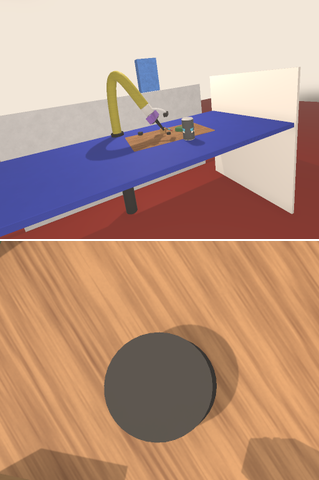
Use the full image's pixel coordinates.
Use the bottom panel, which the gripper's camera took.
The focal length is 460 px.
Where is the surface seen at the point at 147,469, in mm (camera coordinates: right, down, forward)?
(-3, 29, 127)

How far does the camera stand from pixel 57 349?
0.134 meters

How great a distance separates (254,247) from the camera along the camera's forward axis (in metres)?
0.123

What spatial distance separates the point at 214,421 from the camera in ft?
0.407

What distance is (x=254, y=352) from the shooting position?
0.122m

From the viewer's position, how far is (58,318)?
13.4 cm

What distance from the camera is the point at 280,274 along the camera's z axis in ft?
0.398

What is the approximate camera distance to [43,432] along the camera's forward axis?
133 millimetres

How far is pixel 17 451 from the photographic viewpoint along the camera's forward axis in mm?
135
